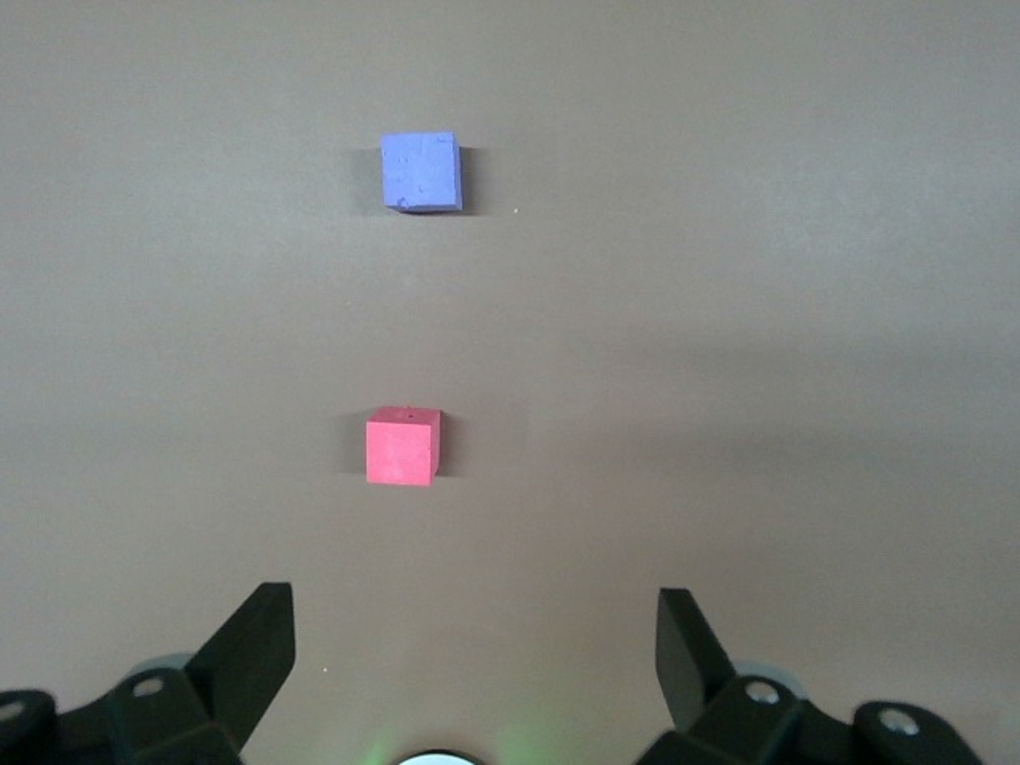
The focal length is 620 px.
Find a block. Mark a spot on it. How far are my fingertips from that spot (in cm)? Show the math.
Where the fingertips would meet: at (476, 622), depth ≈ 16.4 cm
Block: at (419, 160), depth ≈ 51.9 cm
Ahead = object depth - fingertip depth = 51.9 - 16.4 = 35.5 cm
Right of the fingertips ≈ -7.0 cm
Down from the fingertips ≈ -25.5 cm
Total distance = sqrt(ahead^2 + right^2 + down^2) = sqrt(35.5^2 + (-7.0)^2 + (-25.5)^2) = 44.3 cm
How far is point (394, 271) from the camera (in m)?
0.592
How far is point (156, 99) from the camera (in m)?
0.564
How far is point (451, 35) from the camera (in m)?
0.549
